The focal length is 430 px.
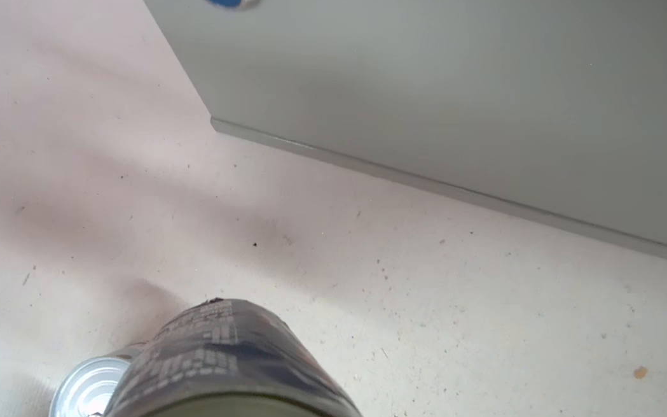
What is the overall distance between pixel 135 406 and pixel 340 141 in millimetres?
221

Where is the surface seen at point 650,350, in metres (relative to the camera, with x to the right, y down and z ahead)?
(0.184, 0.082, 0.309)

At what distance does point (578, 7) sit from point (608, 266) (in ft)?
0.75

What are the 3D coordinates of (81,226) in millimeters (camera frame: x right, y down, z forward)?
(-198, 13, 300)

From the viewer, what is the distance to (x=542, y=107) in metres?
0.18

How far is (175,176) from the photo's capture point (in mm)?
310

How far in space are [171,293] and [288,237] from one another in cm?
9.5

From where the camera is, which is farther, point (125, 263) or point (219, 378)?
point (125, 263)

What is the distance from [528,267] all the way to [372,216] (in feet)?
0.34

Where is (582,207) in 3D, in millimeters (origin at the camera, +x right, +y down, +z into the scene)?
(131, 1, 276)

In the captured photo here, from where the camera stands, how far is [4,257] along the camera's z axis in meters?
0.29

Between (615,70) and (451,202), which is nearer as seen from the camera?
(615,70)

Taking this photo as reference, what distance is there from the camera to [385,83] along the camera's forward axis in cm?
19.1

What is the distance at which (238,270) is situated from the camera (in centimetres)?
30.1

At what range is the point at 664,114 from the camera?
16.9cm

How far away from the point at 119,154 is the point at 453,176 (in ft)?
0.78

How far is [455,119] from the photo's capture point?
0.21m

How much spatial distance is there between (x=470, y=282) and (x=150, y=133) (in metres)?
0.25

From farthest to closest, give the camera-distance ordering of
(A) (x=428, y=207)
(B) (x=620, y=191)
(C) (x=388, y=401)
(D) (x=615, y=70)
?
(A) (x=428, y=207) > (C) (x=388, y=401) > (B) (x=620, y=191) > (D) (x=615, y=70)

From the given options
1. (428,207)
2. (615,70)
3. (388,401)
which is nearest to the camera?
(615,70)

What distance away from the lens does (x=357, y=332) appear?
0.30 meters

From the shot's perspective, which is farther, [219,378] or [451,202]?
[451,202]

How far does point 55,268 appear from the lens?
29.3cm
